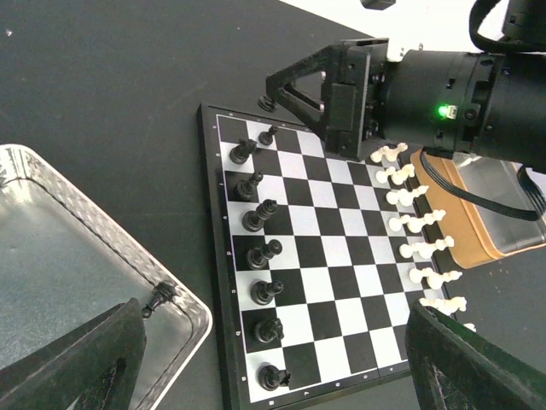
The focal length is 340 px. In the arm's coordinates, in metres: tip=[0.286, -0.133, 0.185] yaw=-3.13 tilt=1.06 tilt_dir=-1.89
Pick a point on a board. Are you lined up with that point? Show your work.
Board: pixel (347, 296)
Going straight down, the gripper lands at: (151, 364)
Gap right in the picture: about 0.166 m
Gap up in the picture: about 0.067 m
Picture right, in the arm's axes = (cos(yaw), sin(yaw)) = (cos(-3.13), sin(-3.13)) = (-1.000, -0.012)
Picture up, in the arm's axes = (-sin(yaw), cos(yaw)) = (0.012, -1.000)
Move = gap right * picture right + gap up * picture up = 0.166 * (-1.000, -0.012) + 0.067 * (0.012, -1.000) = (-0.165, -0.069) m
Target = tip + move = (0.286, -0.133) + (-0.165, -0.069) = (0.121, -0.202) m
Length of the move = sqrt((-0.165)^2 + (-0.069)^2) = 0.179 m
Lined up (within 0.02 m)? 0.179 >= 0.02, so no
